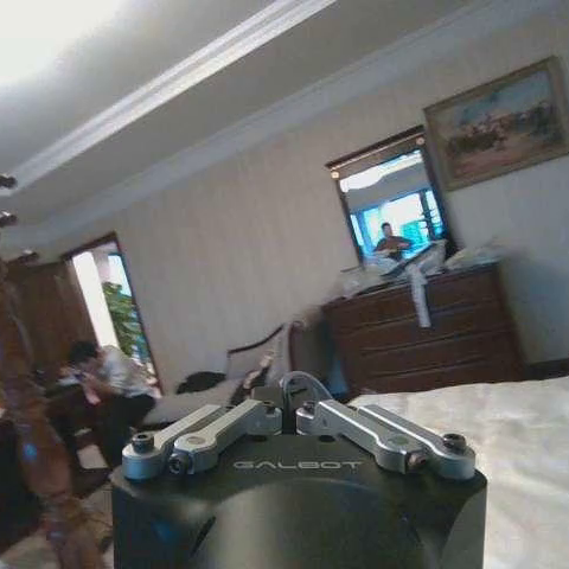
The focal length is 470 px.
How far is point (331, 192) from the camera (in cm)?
364.3
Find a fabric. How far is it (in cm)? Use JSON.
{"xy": [557, 443], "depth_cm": 105.2}
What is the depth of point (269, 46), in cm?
275.4
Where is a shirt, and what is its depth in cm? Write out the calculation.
Position in the image: (120, 370)
Edge pixels: (114, 387), (135, 361)
Size in pixels = √((135 − 114)² + (387 − 361)²) = 33 px
Actual size ≈ 29.4 cm
Distance from the camera = focal length × actual size ÷ size in pixels = 470 × 29.4 ÷ 33 = 418.7 cm
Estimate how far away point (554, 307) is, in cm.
303.4
